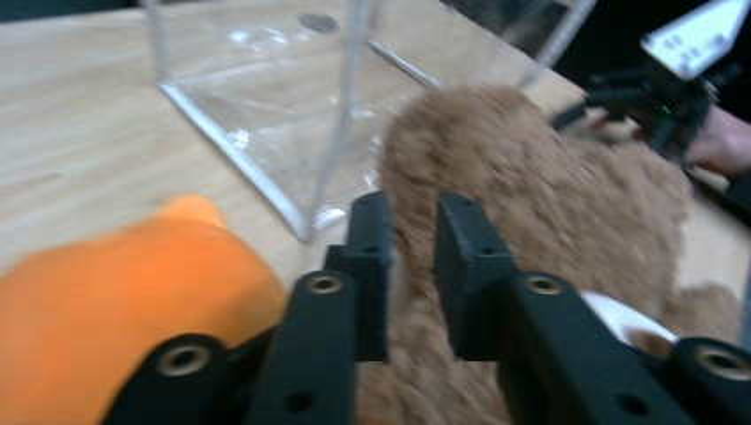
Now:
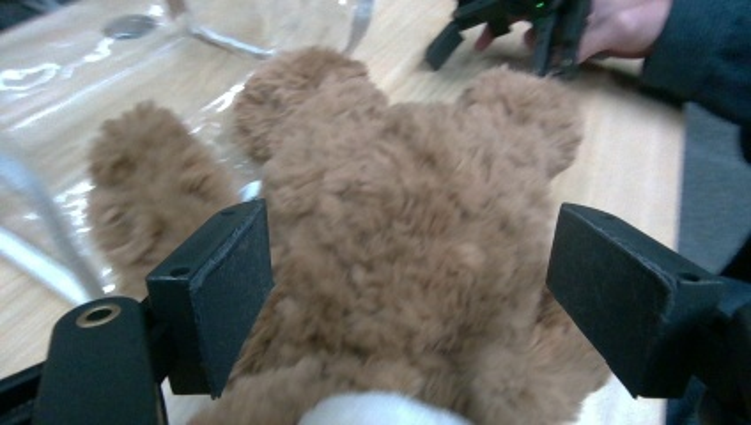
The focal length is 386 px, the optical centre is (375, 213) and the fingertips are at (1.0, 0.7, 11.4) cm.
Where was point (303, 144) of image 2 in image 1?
[522, 145]
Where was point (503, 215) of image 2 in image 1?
[661, 235]
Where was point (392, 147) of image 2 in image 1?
[595, 169]
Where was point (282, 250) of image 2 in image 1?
[502, 211]
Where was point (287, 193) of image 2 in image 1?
[513, 175]
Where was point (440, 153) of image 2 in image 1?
[629, 182]
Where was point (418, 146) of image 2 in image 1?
[615, 173]
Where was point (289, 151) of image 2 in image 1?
[511, 146]
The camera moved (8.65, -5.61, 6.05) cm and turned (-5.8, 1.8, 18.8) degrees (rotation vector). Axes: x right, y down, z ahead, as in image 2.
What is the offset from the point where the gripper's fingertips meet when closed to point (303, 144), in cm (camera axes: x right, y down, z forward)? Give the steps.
Same point in image 1: (522, 145)
Lens distortion: small
Without the rotation = (522, 145) rotated by (5.8, -1.8, -18.8) degrees = (476, 62)
Shift in x = 476 - 303 = 173 px
Pixels from centre = 476 - 375 = 101 px
Depth = (focal length × move right - pixels from centre × move ahead) / shift = (386 × 8.65 - 101 × 6.05) / 173 = (3338.9 - 611.05) / 173 = 2727.85 / 173 = 15.8 cm
Right of the camera = (x - centre x) × depth / focal length = (303 - 375) × 15.8 / 386 = -2.9 cm
Down from the camera = (y - centre y) × depth / focal length = (144 - 213) × 15.8 / 386 = -2.8 cm
From the fingertips = (right, down, depth) - fingertips = (-2.9, -2.8, 15.8) - (1.0, 0.7, 11.4) = (-3.9, -3.5, 4.4) cm
If I closed now, would that point be between the fingertips? no
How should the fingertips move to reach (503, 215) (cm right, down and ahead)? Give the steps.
Same point in image 1: (661, 235)
Lens distortion: small
Without the rotation = (661, 235) rotated by (5.8, -1.8, -18.8) degrees = (632, 106)
Shift in x = 632 - 503 = 129 px
Pixels from centre = 632 - 375 = 257 px
Depth = (focal length × move right - pixels from centre × move ahead) / shift = (386 × 8.65 - 257 × 6.05) / 129 = (3338.9 - 1554.85) / 129 = 1784.05 / 129 = 13.8 cm
Right of the camera = (x - centre x) × depth / focal length = (503 - 375) × 13.8 / 386 = 4.6 cm
Down from the camera = (y - centre y) × depth / focal length = (215 - 213) × 13.8 / 386 = 0.1 cm
From the fingertips = (right, down, depth) - fingertips = (4.6, 0.1, 13.8) - (1.0, 0.7, 11.4) = (3.6, -0.6, 2.4) cm
If I closed now, would that point be between the fingertips? no
